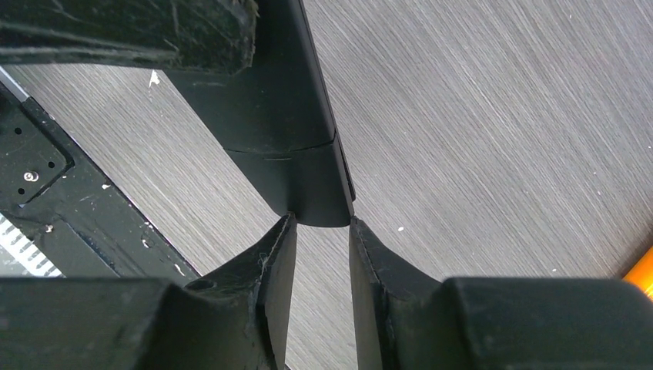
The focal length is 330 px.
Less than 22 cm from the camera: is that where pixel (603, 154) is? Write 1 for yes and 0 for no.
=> 0
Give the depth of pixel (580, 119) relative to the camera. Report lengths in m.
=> Roughly 0.324 m from the viewpoint.
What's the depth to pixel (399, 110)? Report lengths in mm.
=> About 318 mm from the camera.
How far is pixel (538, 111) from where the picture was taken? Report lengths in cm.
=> 32.2 cm from the camera.
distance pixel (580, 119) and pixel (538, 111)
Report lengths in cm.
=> Best guess: 4.4 cm.
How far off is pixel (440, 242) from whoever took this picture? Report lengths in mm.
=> Roughly 343 mm from the viewpoint.
